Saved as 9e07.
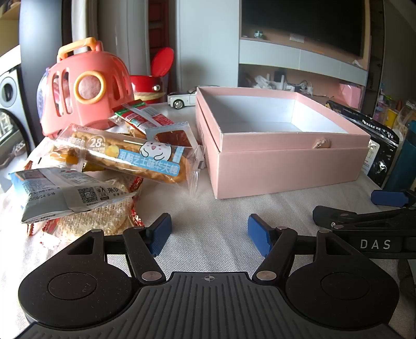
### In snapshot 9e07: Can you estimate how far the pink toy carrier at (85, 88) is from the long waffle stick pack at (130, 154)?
It comes to 7.8 inches.

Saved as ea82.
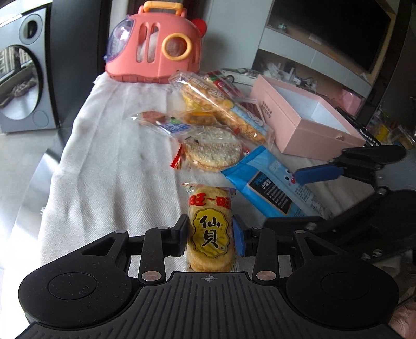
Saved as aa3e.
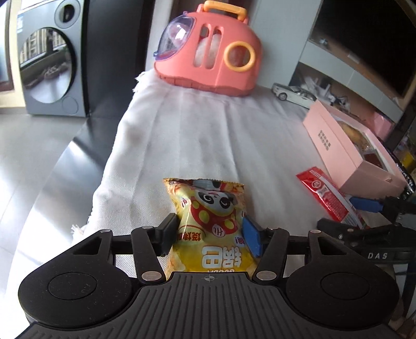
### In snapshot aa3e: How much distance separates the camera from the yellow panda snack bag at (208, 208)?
It's 5.6 inches away.

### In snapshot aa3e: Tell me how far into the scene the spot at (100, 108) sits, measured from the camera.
About 40.8 inches from the camera.

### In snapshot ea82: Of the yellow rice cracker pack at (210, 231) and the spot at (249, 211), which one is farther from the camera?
I think the spot at (249, 211).

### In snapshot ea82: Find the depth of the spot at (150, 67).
About 13.4 inches from the camera.

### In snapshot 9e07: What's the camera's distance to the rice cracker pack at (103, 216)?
Roughly 5.6 inches.

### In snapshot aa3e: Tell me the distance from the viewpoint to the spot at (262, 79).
That's 54.0 inches.

